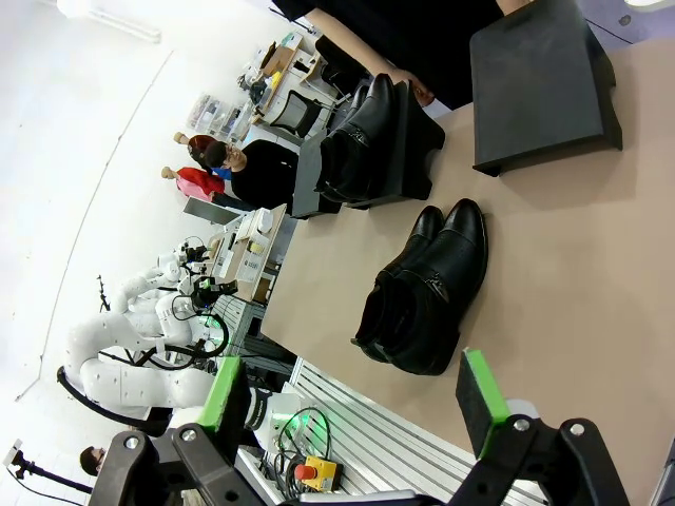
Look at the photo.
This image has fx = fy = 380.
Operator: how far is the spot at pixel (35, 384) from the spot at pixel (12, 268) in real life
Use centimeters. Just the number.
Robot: 152
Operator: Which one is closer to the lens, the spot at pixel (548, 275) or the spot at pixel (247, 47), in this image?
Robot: spot at pixel (548, 275)
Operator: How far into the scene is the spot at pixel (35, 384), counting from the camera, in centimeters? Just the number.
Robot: 357
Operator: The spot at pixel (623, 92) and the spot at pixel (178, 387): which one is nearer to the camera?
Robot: spot at pixel (623, 92)
